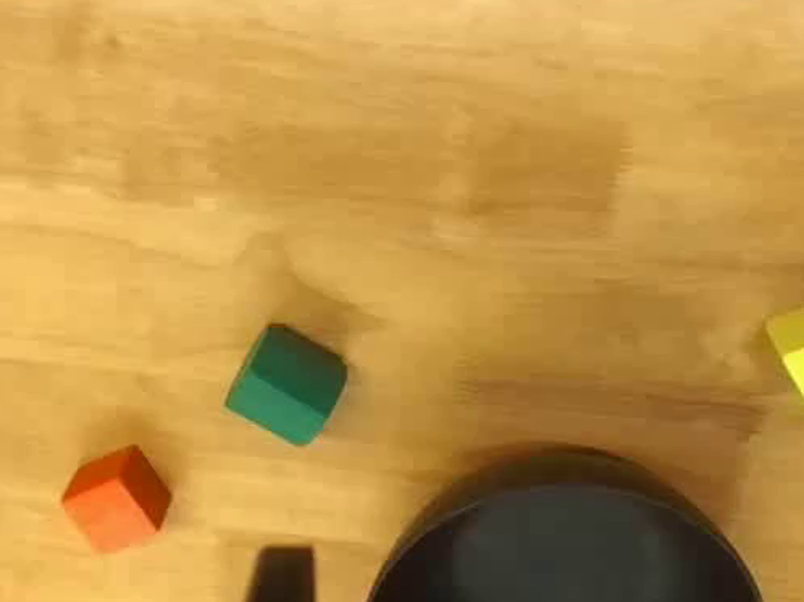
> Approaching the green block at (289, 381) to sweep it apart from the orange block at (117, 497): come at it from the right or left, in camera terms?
Left.
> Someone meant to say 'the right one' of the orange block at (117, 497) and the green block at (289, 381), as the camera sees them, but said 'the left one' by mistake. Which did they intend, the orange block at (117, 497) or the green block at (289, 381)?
The green block.
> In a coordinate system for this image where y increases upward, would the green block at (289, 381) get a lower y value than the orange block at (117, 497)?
No.
